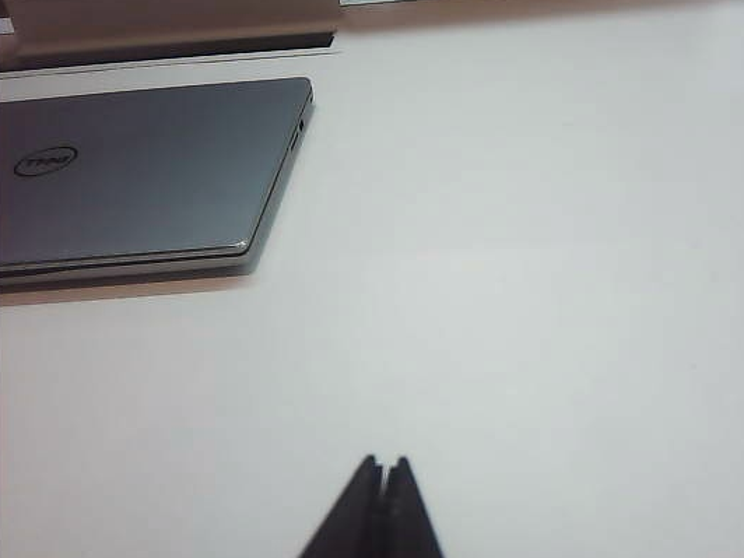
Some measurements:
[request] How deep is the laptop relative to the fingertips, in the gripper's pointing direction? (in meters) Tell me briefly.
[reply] It's 0.281m.
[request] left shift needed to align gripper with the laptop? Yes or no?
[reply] yes
